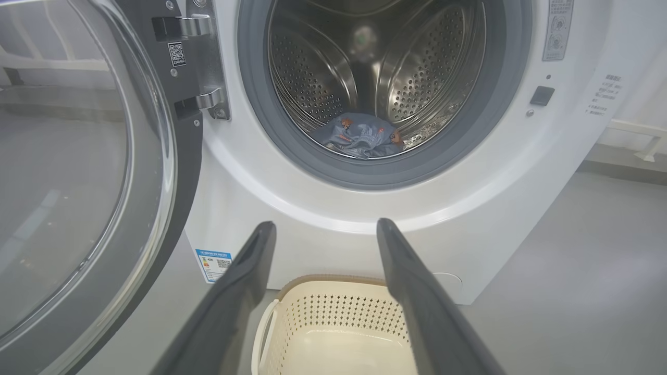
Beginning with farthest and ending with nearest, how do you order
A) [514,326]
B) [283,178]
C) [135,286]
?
[514,326] > [283,178] > [135,286]

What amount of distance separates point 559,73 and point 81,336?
47.9 cm

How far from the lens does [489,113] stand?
303mm

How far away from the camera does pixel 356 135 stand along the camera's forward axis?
42.2 cm

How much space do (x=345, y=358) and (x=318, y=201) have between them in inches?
11.68

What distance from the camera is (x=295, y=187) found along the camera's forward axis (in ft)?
1.232

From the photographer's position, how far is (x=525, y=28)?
0.250m

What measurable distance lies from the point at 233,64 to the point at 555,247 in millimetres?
922

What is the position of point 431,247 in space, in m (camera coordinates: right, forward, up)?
(0.161, 0.419, -0.106)

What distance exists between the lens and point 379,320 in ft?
1.534

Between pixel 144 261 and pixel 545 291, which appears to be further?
pixel 545 291

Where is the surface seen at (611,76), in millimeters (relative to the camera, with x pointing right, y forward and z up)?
(300, 256, 117)

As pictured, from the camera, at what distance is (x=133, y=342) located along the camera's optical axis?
0.430m

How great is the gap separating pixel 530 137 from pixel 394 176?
17.8 cm

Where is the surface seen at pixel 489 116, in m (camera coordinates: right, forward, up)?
(0.189, 0.305, 0.082)

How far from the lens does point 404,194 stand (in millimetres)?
379

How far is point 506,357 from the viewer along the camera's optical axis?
460mm

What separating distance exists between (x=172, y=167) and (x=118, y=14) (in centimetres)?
10.9

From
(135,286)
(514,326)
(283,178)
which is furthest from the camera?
(514,326)

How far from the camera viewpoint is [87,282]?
0.176m

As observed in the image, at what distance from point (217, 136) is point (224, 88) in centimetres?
6.7

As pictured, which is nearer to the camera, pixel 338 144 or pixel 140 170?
pixel 140 170

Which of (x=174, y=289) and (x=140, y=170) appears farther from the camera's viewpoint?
(x=174, y=289)
